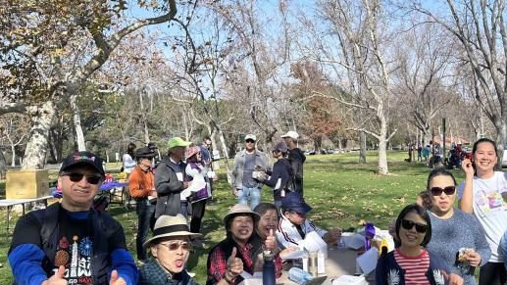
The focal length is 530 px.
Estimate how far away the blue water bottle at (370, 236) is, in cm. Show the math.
Endpoints: (368, 222), (369, 249)
True size ≈ 27.9 cm
Size in the image = √((369 − 368)² + (249 − 222)²) = 27 px
Distance from the camera = focal length × true size / size in the image = 530 × 27.9 / 27 = 547.7 cm
